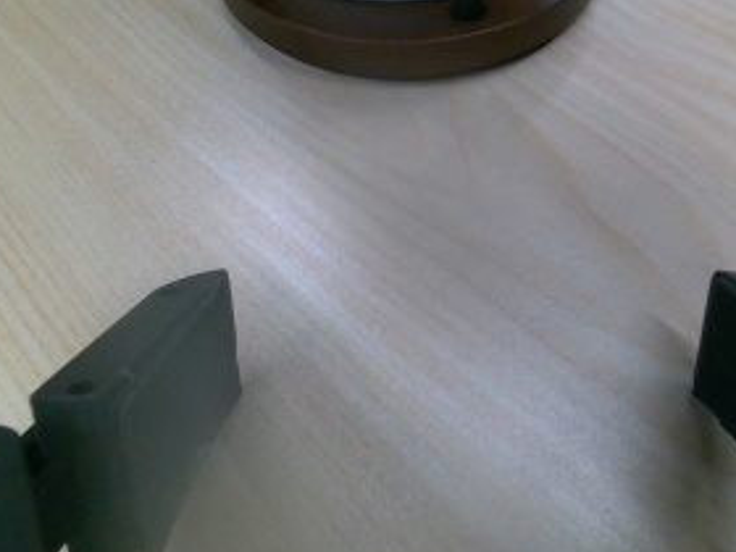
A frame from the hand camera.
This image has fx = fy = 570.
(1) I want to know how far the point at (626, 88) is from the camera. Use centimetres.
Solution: ~13.1 cm
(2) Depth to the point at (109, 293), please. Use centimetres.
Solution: ~11.5 cm
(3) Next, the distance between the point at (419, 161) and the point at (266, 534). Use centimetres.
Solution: ~7.9 cm
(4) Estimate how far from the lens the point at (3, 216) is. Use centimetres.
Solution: ~12.6 cm
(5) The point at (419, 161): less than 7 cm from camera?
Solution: no
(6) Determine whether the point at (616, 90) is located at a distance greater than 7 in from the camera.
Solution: no
